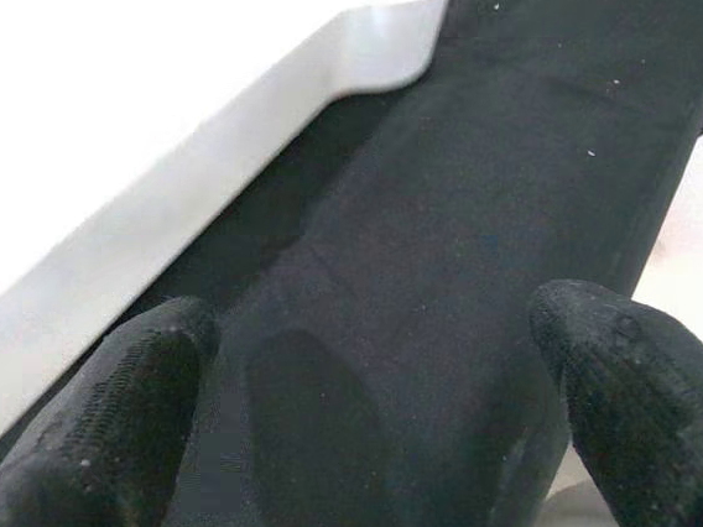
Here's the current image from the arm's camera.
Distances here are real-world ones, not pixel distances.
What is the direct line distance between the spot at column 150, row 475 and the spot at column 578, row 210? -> 14.8 centimetres
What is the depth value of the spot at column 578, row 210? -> 16.5 centimetres
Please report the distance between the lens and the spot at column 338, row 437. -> 12.4 centimetres
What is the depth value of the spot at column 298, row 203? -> 16.3 centimetres
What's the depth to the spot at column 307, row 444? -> 12.2 centimetres
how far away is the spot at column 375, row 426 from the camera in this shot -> 12.5 centimetres
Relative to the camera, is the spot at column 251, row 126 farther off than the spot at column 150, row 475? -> yes
